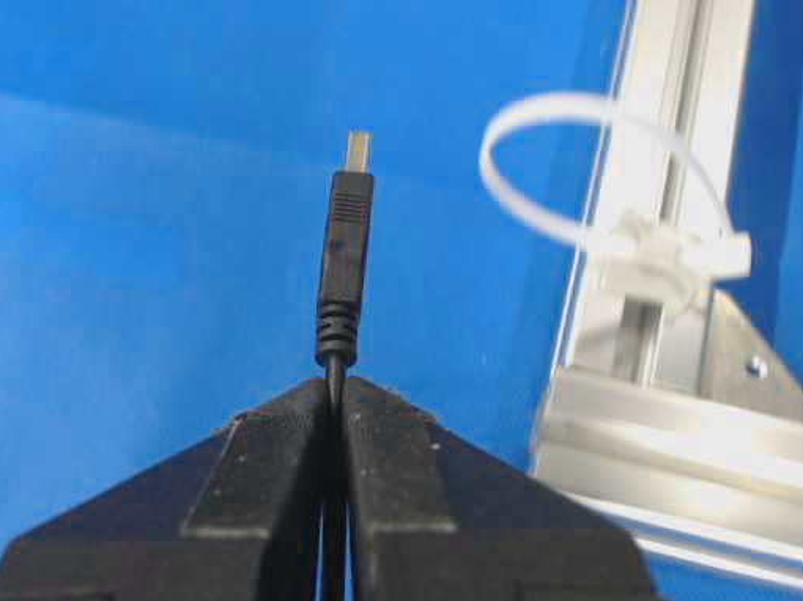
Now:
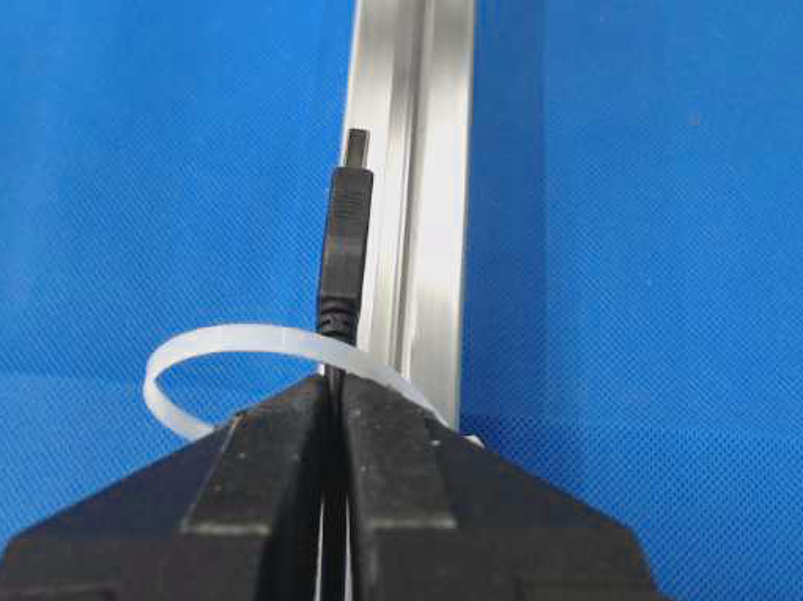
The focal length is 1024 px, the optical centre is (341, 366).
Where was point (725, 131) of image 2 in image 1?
out of view
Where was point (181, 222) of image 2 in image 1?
[469, 56]
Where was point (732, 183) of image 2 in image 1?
out of view
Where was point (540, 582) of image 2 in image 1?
on the gripper
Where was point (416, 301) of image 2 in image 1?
[690, 134]
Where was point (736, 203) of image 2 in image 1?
out of view
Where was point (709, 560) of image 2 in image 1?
out of view
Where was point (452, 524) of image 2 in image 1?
on the gripper
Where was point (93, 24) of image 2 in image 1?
out of view
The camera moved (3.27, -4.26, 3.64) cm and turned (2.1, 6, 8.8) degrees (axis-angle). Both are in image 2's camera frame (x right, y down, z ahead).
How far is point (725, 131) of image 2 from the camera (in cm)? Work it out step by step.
In image 1: out of view, so can't triangulate
Depth: about 27.0 cm
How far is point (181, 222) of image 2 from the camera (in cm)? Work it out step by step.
In image 1: (469, 56)
Lens distortion: small
Without the rotation = (469, 56) rotated by (-2.1, -6, -8.8) degrees = (316, 90)
Disparity in x = 316 - 181 = 135 px
Pixels from centre = 316 - 341 = -25 px
Depth = (focal length * move right - pixels from centre * move ahead) / disparity = (1024 * 3.27 - (-25) * 3.64) / 135 = (3348.48 - (-91)) / 135 = 3439.48 / 135 = 25.5 cm
